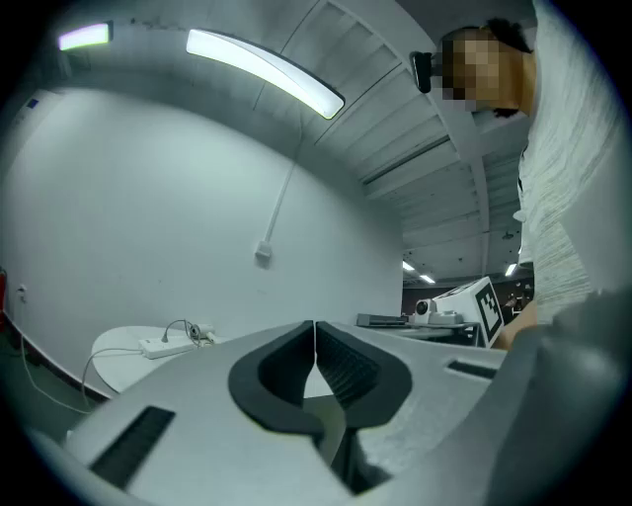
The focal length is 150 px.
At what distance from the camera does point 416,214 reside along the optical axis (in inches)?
88.92

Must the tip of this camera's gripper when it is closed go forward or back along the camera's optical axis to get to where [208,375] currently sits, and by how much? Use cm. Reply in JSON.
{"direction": "back", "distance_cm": 6.6}

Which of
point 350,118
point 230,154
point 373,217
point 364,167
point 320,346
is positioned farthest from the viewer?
point 373,217

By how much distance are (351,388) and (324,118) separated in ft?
4.21

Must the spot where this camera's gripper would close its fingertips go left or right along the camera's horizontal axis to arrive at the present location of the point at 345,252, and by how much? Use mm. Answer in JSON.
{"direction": "right", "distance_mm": 274}

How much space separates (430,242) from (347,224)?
271.8cm

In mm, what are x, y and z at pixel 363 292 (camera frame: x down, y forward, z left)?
(420, 1481, -502)

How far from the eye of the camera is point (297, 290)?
1.05 metres

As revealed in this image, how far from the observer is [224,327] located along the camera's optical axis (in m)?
0.73

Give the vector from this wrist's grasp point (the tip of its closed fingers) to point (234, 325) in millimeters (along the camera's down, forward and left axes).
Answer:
(382, 652, 485)

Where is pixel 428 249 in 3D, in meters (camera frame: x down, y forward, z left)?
(-0.056, 3.133, -2.742)

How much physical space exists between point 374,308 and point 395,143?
5.864ft

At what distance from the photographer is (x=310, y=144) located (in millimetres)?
1378

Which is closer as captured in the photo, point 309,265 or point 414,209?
point 309,265

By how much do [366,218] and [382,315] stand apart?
1.14m

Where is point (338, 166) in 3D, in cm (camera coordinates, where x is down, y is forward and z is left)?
(-99.1, 157.9, -26.1)

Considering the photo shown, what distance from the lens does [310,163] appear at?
1.33 meters

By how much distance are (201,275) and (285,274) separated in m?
0.53

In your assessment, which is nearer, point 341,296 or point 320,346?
point 320,346

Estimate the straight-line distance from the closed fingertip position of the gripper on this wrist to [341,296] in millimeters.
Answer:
1244

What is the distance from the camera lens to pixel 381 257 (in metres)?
1.79

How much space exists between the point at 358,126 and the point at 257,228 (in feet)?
4.41

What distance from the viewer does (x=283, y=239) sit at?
1052 millimetres

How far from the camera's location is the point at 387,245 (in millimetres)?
1938

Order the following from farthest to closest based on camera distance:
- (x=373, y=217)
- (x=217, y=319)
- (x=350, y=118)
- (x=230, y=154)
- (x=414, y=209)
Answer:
(x=414, y=209), (x=373, y=217), (x=350, y=118), (x=230, y=154), (x=217, y=319)

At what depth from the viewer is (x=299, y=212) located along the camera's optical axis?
116.8 cm

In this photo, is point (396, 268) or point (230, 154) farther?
point (396, 268)
